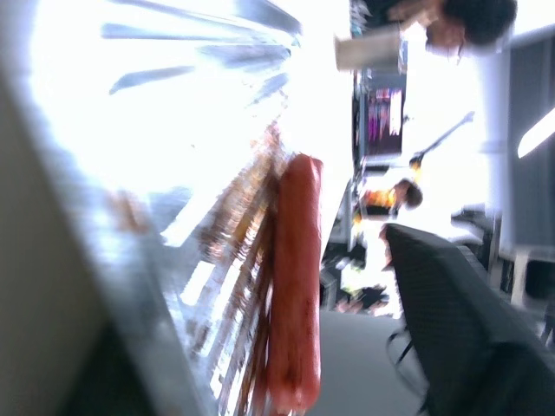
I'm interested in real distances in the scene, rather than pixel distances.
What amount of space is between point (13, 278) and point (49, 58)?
40 millimetres

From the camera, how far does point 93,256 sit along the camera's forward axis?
6.8 cm

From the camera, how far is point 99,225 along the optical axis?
68mm

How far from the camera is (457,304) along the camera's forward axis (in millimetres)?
65

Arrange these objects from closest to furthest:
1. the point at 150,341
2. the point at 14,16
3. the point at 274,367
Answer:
the point at 14,16, the point at 150,341, the point at 274,367

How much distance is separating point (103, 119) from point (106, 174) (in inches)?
0.52

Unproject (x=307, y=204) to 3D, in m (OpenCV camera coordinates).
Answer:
(0.012, -0.002, 0.136)

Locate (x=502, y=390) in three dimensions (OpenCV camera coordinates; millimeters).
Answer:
(42, 34, 63)

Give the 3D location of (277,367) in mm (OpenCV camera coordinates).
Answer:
(0, 50, 109)

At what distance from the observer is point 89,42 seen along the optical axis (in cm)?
6.9

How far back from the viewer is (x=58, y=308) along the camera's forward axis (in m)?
0.065

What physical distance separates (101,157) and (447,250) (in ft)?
0.255

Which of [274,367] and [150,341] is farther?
[274,367]

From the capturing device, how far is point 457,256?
0.239ft

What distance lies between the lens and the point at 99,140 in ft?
0.242

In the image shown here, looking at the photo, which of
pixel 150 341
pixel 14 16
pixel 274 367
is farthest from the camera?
pixel 274 367

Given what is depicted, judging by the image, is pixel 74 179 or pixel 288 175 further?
pixel 288 175

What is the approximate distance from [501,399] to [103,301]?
0.267 ft

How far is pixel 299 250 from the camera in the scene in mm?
124

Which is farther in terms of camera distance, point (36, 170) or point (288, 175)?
point (288, 175)

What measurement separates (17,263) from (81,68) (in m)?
0.040

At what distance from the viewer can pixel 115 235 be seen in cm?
7.2
